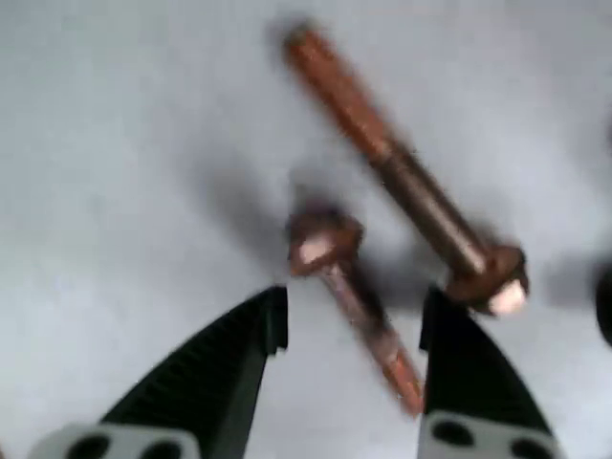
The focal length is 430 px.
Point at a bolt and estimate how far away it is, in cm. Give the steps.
Position in the image: (488, 277)
Edges: (289, 62), (518, 308)
Size in the image = √((518 − 289)² + (308 − 62)²) = 336 px
Physical size ≈ 7.3 cm
Distance = focal length × physical size / size in the image = 430 × 7.3 / 336 = 9.3 cm
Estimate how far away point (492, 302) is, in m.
0.10
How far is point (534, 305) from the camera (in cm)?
11.5
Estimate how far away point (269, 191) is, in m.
0.11
